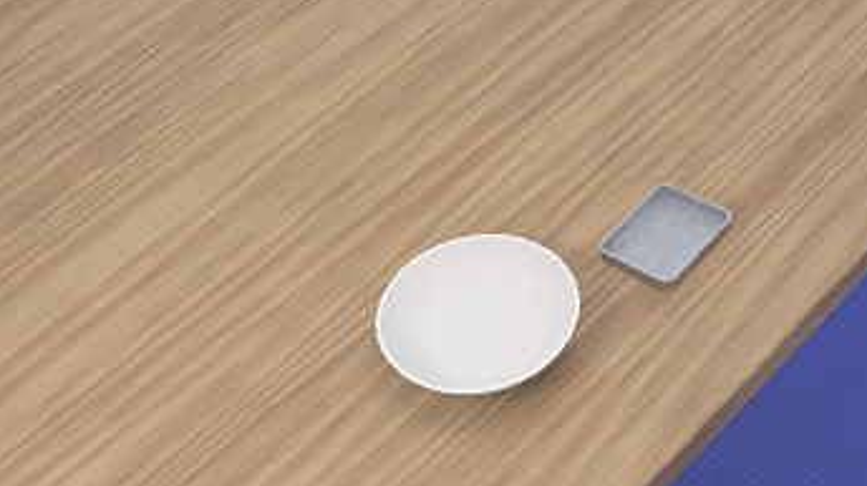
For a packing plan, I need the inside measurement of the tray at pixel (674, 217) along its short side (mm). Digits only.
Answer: 59
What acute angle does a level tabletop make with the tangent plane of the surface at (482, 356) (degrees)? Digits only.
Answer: 0
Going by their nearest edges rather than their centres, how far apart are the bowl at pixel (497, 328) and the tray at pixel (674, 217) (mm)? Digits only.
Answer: 43
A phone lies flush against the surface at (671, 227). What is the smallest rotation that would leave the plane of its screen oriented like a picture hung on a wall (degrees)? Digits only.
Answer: 90
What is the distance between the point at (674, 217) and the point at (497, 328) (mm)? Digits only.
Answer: 157
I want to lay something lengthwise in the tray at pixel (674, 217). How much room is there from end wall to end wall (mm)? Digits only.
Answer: 76
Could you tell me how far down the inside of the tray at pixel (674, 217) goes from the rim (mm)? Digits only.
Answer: 9
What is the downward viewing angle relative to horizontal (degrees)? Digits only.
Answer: 45
